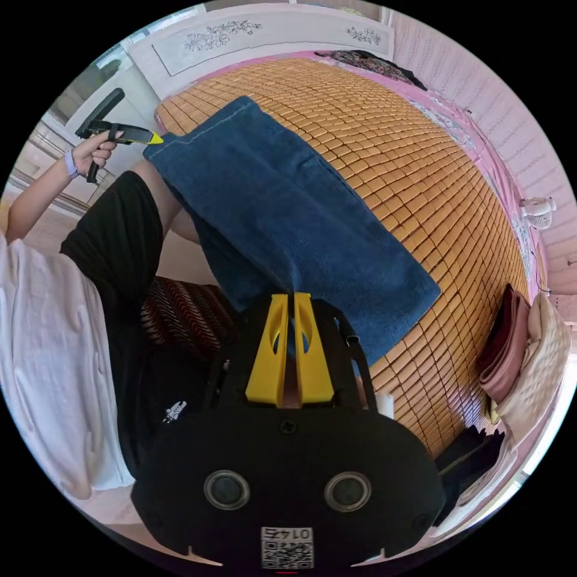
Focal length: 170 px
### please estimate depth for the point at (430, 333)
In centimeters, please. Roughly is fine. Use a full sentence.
From the lens, the point at (430, 333) is about 20 cm away.

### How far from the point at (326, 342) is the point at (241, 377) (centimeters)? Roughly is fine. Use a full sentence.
A straight line from the point at (241, 377) to the point at (326, 342) would be 4 cm long.

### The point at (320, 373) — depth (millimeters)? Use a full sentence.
Relative to the camera, the point at (320, 373) sits at a depth of 66 mm.

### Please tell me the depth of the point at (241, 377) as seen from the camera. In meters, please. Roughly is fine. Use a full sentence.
From the lens, the point at (241, 377) is about 0.06 m away.

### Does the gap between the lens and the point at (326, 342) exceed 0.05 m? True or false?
true

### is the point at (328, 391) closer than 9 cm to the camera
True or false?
true

